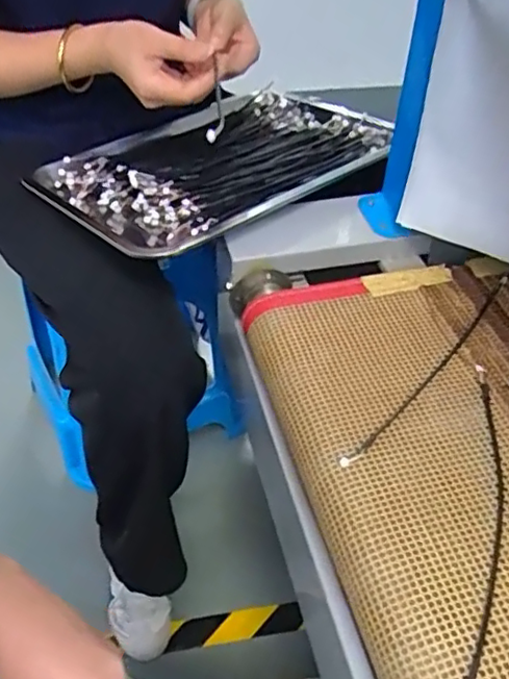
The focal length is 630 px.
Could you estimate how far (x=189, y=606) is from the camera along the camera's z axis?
1123 mm

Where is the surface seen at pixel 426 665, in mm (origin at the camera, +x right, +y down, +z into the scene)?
(102, 195, 369)

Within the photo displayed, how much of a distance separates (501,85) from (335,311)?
0.763 ft

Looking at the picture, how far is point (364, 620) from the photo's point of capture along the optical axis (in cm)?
40.9

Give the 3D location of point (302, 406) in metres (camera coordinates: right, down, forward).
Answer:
(0.039, 0.056, 0.518)

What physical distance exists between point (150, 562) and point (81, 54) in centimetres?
58.6

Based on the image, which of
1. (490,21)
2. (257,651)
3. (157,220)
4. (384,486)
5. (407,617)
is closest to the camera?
(407,617)

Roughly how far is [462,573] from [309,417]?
0.163 m

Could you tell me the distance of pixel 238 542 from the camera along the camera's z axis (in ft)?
3.761

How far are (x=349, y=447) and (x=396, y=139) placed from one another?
384 millimetres

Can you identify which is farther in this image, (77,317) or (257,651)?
(257,651)

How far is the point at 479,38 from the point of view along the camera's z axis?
530 mm

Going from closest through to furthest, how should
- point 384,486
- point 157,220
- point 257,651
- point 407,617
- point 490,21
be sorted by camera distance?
point 407,617 → point 384,486 → point 490,21 → point 157,220 → point 257,651

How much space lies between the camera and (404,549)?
1.377 feet

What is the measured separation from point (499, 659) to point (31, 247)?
63.8 centimetres

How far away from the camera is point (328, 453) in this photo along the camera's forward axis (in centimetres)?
47.5

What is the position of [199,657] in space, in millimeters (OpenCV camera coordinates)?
(-81, 469, 912)

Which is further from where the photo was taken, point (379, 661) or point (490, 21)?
point (490, 21)

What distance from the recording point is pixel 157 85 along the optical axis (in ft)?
2.094

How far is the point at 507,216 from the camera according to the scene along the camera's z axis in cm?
61.0

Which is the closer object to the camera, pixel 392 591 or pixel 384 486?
pixel 392 591

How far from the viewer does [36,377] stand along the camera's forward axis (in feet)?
3.795

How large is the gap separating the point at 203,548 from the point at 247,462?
18.1 cm
